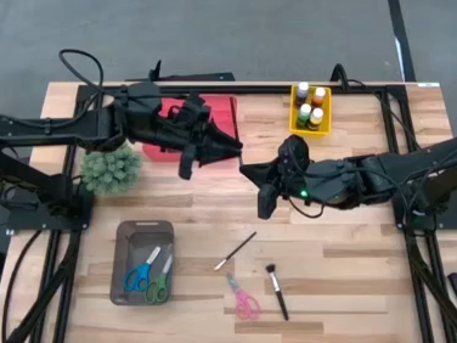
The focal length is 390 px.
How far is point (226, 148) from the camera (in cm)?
69.1
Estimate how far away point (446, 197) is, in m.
0.873
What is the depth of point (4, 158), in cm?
75.7
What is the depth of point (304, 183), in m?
0.665
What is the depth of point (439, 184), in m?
0.848
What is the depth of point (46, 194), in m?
0.877
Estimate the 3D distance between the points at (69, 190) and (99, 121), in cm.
31.7
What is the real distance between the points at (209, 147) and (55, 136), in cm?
26.6
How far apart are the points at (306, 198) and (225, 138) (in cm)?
18.4
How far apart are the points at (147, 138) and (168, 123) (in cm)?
4.7
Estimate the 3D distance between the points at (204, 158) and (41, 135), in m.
0.281
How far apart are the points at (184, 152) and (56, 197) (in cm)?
43.0
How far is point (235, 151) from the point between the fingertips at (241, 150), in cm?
2.2
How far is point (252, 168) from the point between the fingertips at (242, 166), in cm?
3.0
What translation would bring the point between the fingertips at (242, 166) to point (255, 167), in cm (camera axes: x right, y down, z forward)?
2.4, 0.1, -2.3
